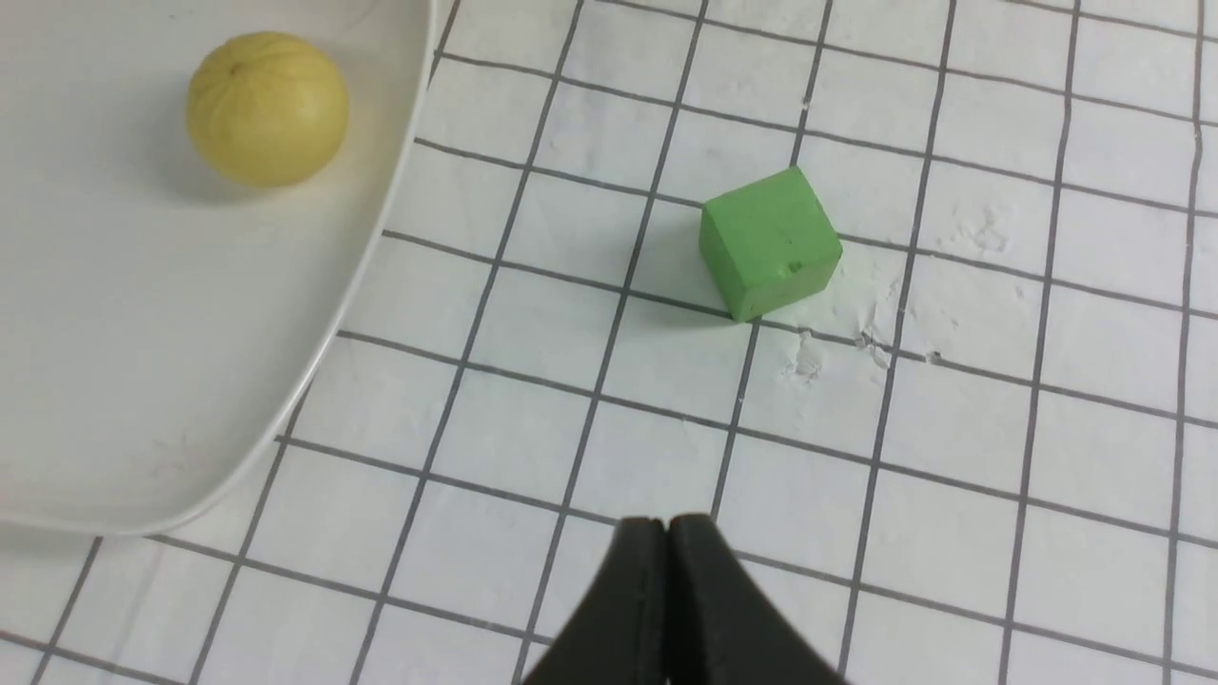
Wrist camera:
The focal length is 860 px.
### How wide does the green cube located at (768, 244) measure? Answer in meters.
It's about 0.046 m across.

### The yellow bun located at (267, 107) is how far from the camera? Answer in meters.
It's roughly 0.288 m from the lens.

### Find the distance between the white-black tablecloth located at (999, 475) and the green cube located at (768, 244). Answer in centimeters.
I get 11.0 cm.

